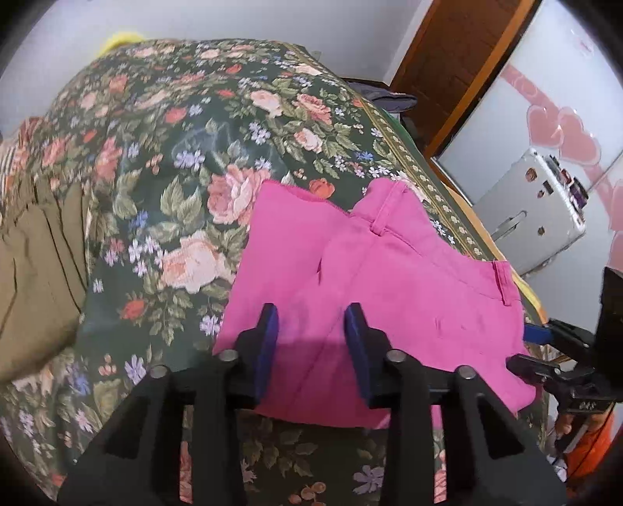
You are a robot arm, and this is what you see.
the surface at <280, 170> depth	0.208 m
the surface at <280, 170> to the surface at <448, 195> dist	0.252 m
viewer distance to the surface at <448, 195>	0.309 m
